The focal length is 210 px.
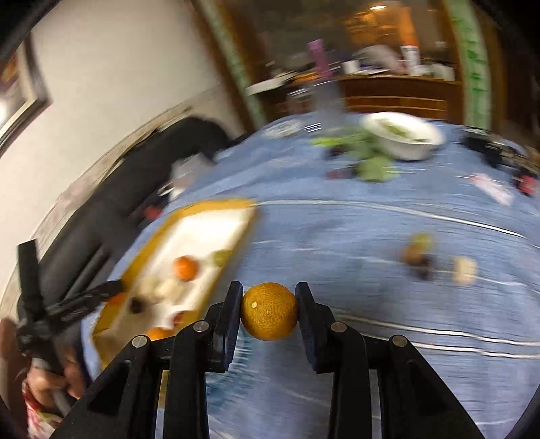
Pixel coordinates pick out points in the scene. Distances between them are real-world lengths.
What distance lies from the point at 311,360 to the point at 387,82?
1.11 m

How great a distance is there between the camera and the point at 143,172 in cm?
95.8

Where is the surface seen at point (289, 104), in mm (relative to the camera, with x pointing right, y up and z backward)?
(137, 779, -1076)

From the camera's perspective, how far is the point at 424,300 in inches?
5.96

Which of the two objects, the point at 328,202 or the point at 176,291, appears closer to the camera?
the point at 176,291

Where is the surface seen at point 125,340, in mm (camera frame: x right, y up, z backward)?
(-214, -163, -227)

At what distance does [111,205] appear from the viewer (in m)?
0.84

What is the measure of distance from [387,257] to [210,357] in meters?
0.21

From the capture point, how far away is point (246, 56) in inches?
38.07

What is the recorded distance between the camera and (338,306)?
18.5cm

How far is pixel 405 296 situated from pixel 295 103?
432 millimetres

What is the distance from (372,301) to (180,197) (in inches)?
17.36

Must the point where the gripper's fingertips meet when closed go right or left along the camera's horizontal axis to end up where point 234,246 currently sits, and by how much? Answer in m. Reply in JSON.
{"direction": "left", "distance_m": 0.040}

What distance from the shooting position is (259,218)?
30.5 centimetres

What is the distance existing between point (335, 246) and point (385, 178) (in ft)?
0.49

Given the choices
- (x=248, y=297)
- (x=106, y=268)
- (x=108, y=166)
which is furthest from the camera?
(x=108, y=166)

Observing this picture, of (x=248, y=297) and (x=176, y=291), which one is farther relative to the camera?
(x=176, y=291)

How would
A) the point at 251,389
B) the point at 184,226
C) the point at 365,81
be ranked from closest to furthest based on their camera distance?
the point at 251,389 < the point at 184,226 < the point at 365,81

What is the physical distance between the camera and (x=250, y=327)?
94 millimetres

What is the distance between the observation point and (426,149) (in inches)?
9.93

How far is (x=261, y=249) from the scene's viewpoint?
275 mm

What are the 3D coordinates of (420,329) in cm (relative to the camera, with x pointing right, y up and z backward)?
(14.0, -8.8, -13.5)

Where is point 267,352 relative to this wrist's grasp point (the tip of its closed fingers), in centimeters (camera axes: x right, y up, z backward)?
(0.0, -7.8, -4.6)

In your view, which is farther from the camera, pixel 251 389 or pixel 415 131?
pixel 415 131

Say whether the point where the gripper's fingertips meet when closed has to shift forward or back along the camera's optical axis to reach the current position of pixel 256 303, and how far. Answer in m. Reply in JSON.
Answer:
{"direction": "back", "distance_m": 0.032}

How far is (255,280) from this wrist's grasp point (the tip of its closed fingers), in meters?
0.12

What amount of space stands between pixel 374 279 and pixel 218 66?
5.237 feet
